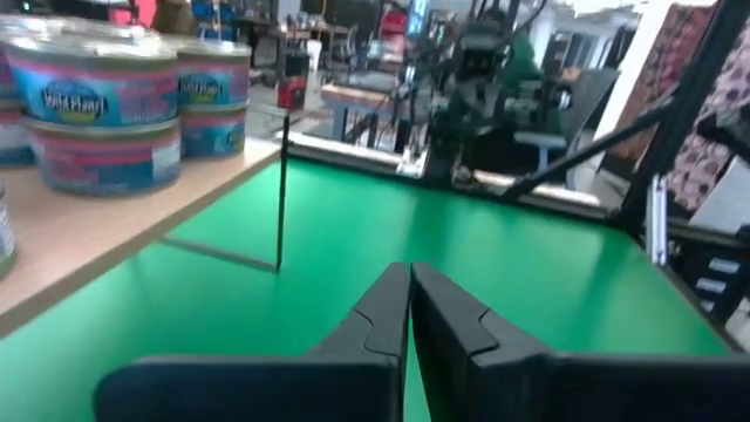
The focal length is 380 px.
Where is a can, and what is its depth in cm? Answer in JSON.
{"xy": [100, 162], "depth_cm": 22.4}
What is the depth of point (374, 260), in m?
0.48
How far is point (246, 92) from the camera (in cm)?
31.6
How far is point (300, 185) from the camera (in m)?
0.67
